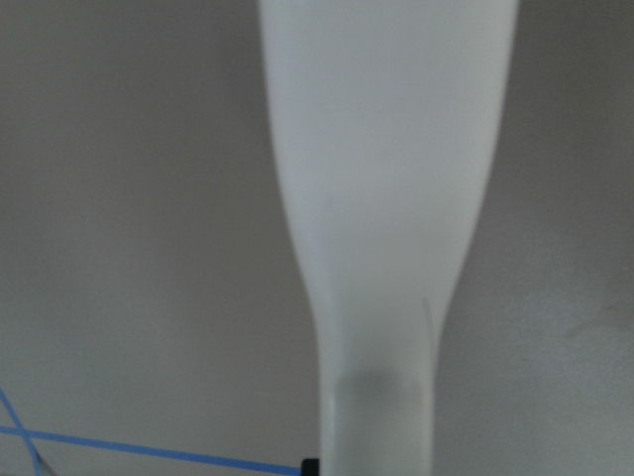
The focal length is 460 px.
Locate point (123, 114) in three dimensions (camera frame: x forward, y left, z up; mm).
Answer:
(271, 115, 72)

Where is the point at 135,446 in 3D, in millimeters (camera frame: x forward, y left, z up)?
(419, 168, -192)

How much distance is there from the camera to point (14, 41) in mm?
273

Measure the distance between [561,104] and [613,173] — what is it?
0.131 ft

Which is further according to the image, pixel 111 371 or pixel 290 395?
pixel 111 371

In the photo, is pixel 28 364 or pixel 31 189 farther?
pixel 28 364

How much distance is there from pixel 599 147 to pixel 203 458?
0.37 meters

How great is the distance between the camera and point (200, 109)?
254mm

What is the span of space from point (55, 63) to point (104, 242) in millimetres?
118

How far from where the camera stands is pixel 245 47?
9.12 inches

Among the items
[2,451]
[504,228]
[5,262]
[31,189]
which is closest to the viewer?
[504,228]

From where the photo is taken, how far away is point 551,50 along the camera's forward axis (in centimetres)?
19.4

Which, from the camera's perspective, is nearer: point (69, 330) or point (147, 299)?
point (147, 299)

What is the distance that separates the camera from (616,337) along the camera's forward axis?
0.24m

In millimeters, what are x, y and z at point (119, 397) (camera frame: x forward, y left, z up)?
(394, 171, -138)

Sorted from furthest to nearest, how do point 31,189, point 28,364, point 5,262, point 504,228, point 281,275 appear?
point 28,364, point 5,262, point 31,189, point 281,275, point 504,228

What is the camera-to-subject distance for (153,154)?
0.908 ft

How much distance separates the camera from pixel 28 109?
0.29 metres

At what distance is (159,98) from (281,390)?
211 mm

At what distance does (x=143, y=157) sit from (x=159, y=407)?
8.58 inches

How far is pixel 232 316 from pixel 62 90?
6.95 inches

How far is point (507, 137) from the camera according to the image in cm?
21.4

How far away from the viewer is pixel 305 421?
0.34 meters
